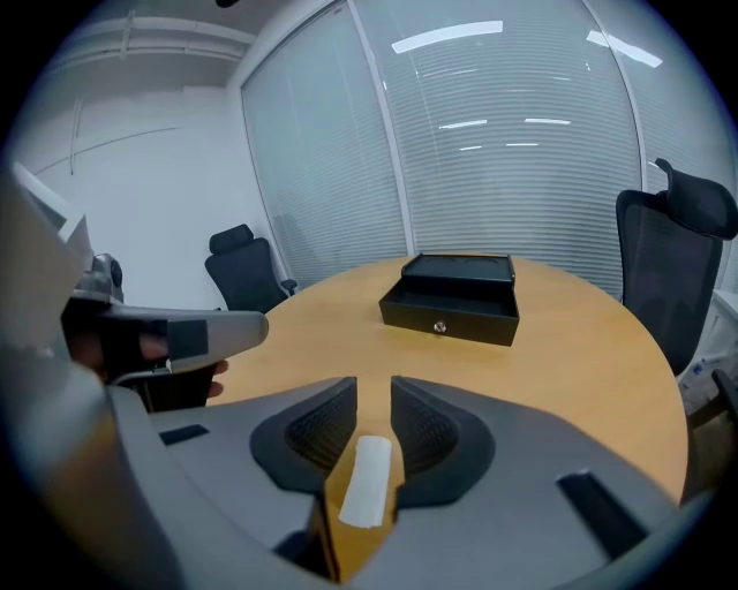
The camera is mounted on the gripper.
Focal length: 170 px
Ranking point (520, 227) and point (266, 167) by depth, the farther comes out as point (266, 167).
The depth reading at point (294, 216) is 105 cm.
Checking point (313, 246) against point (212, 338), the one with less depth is point (212, 338).
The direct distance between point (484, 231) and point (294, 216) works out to 110 cm.
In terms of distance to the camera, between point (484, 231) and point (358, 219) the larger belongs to point (358, 219).
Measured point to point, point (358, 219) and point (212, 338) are 88 cm apart.
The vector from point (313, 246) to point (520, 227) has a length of 112 cm.
